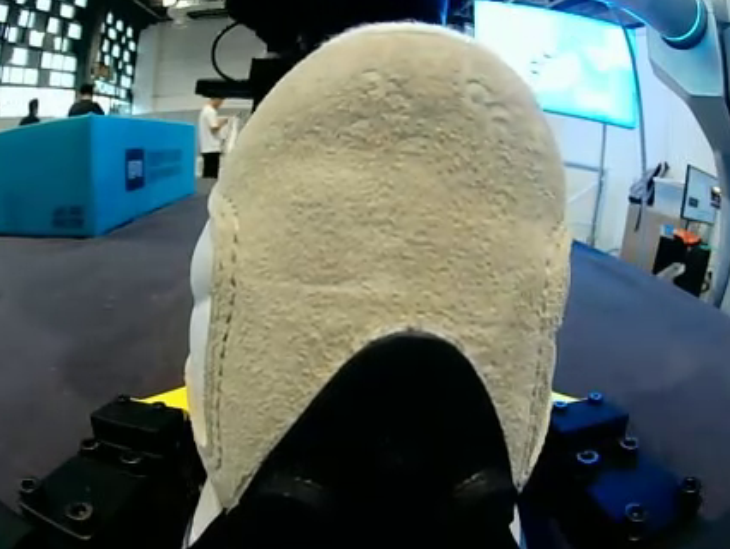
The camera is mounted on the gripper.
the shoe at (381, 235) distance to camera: 53 mm.
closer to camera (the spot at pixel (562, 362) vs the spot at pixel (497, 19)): The spot at pixel (562, 362).
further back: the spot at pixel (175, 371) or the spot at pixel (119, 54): The spot at pixel (119, 54).
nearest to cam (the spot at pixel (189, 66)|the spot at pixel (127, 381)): The spot at pixel (127, 381).
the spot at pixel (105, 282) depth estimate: 229 mm.
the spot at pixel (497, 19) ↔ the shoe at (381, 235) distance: 2203 mm.
